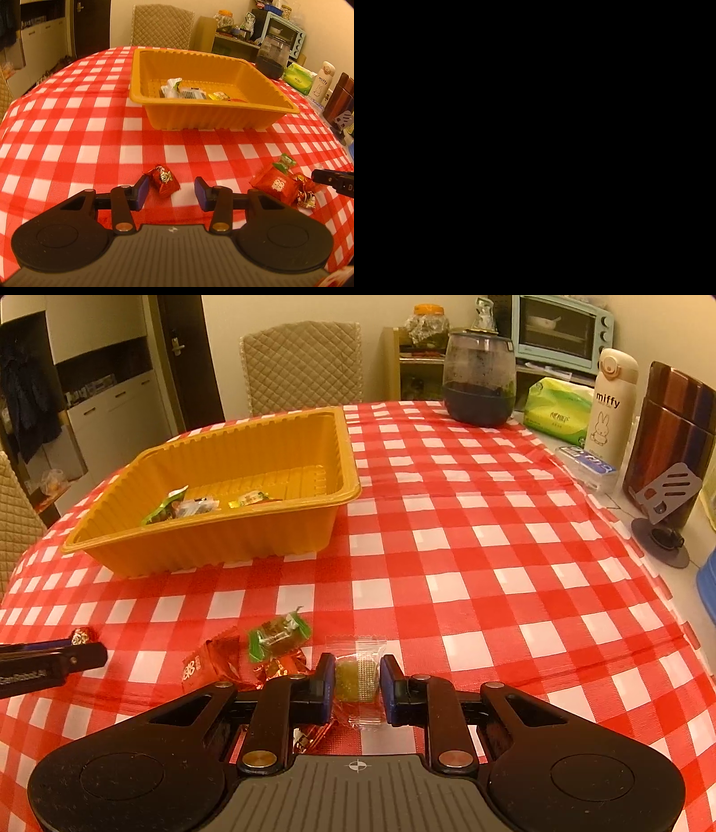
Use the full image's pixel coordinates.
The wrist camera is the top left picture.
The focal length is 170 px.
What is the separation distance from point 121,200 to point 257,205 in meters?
0.072

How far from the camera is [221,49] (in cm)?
128.2

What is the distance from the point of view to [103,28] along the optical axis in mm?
2213

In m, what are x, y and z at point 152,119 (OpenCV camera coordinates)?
(-0.026, -0.026, 0.213)

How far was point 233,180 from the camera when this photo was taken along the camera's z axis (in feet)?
0.612

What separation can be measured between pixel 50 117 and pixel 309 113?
0.638 metres

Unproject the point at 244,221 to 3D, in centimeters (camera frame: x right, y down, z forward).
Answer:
(7.7, 8.8, 14.9)

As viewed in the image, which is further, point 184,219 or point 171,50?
point 171,50

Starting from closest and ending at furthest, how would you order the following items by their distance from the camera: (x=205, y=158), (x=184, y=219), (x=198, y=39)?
(x=184, y=219), (x=205, y=158), (x=198, y=39)

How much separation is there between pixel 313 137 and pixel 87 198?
0.440m

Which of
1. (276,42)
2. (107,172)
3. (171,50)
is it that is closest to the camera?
(107,172)

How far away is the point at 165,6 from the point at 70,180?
3.921ft

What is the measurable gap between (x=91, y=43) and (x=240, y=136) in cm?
321.0

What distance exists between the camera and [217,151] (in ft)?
0.716

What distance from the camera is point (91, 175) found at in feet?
0.547

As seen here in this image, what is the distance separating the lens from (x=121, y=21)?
3.449ft

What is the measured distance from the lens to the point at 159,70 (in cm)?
33.2

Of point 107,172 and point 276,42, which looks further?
point 276,42

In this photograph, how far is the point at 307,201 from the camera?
150mm

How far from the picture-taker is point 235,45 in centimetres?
124.9

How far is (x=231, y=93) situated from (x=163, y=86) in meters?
0.158

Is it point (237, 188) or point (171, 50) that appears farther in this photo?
point (171, 50)

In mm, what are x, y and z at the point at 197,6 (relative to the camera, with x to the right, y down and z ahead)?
(199, -1085, 1009)
